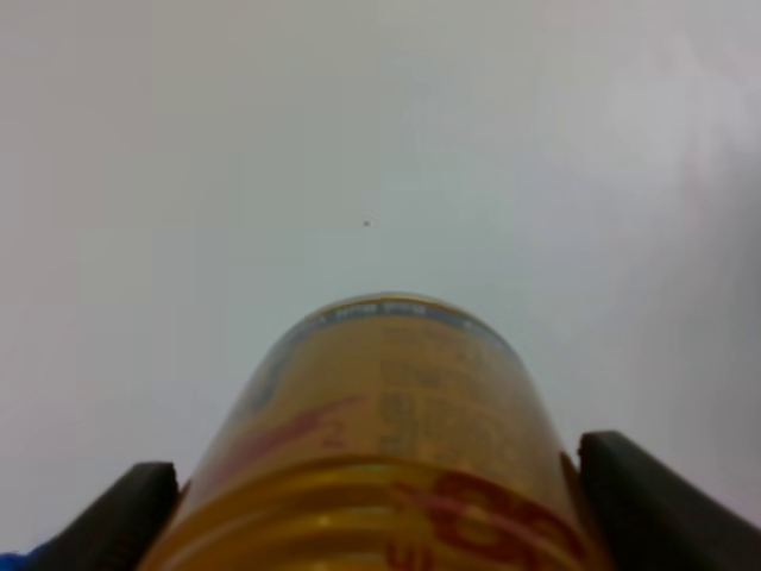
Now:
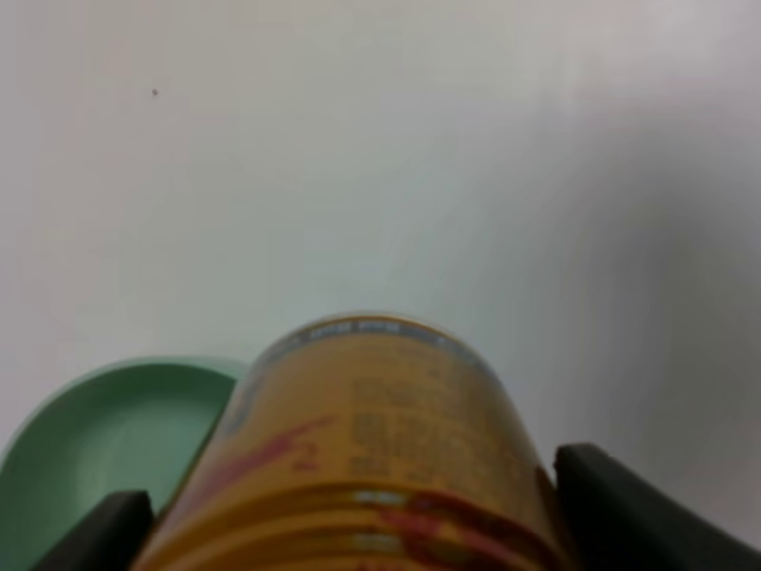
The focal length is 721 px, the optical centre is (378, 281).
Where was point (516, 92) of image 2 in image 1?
[649, 197]
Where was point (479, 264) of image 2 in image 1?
[651, 340]
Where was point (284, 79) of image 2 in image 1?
[457, 223]
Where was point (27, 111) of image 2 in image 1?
[265, 284]
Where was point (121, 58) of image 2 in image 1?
[331, 233]
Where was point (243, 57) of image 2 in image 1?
[422, 214]
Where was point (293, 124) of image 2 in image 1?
[470, 255]
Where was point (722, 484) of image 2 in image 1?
out of view
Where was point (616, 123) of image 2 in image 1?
[741, 205]
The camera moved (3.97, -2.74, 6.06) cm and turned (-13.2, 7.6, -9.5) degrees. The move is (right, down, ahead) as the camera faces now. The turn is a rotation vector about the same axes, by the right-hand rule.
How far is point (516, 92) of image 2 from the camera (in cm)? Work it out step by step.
Match in image 1: (649, 197)
Lens distortion: small
Corrected for the turn = (649, 197) rotated by (13.2, -7.6, 9.5) degrees = (578, 68)
Parallax in x = 578 - 516 = 62 px
Pixels from centre = 578 - 378 = 200 px
Depth = (focal length * move right - pixels from centre * move ahead) / parallax = (721 * 3.97 - 200 * 6.06) / 62 = (2862.37 - 1212) / 62 = 1650.37 / 62 = 26.6 cm
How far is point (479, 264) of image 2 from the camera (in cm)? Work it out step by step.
Match in image 1: (651, 340)
Lens distortion: small
Corrected for the turn = (651, 340) rotated by (13.2, -7.6, 9.5) degrees = (547, 210)
Parallax in x = 547 - 479 = 68 px
Pixels from centre = 547 - 378 = 169 px
Depth = (focal length * move right - pixels from centre * move ahead) / parallax = (721 * 3.97 - 169 * 6.06) / 68 = (2862.37 - 1024.14) / 68 = 1838.23 / 68 = 27.0 cm
